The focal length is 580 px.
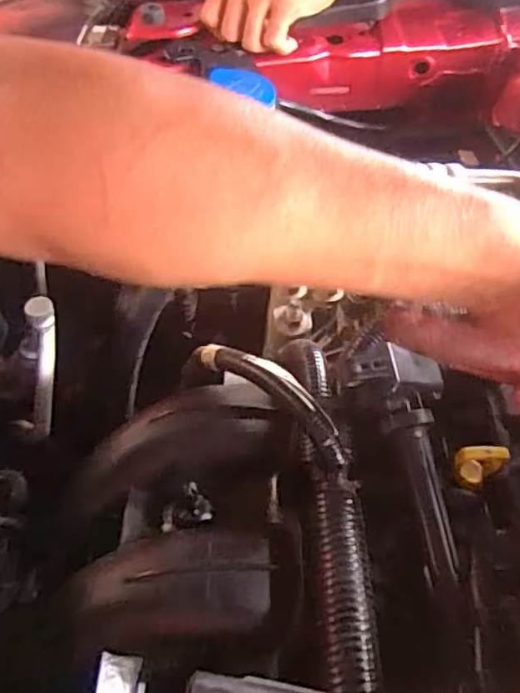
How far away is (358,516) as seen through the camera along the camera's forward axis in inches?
13.58

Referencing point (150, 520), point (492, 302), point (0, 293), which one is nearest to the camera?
point (492, 302)

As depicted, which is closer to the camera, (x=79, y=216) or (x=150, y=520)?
(x=79, y=216)

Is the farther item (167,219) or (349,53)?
(349,53)

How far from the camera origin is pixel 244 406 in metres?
0.395

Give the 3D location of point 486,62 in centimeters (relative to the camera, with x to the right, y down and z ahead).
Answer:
(24.9, -31.4, 57.5)

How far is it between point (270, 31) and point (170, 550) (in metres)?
0.431

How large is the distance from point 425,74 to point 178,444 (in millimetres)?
464

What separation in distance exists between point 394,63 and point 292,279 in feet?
1.407

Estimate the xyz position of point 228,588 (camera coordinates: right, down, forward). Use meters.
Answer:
(-0.014, 0.127, 0.344)

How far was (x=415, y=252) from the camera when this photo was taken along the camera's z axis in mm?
244

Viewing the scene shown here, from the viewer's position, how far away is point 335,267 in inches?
9.81

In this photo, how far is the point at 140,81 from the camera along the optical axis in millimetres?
218

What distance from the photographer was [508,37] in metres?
0.557

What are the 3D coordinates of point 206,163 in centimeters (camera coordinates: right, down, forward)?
(-2.0, -7.1, 21.9)

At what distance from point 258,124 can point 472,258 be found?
0.359 feet

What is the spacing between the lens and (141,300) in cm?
55.6

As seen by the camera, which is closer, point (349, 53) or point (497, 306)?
point (497, 306)

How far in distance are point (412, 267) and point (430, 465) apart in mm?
148

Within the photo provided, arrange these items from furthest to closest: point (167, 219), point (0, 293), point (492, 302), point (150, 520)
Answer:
point (0, 293) > point (150, 520) > point (492, 302) > point (167, 219)

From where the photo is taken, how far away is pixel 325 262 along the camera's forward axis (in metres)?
0.247

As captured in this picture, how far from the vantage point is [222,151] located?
0.220m

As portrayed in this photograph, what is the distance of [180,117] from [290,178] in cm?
4.8
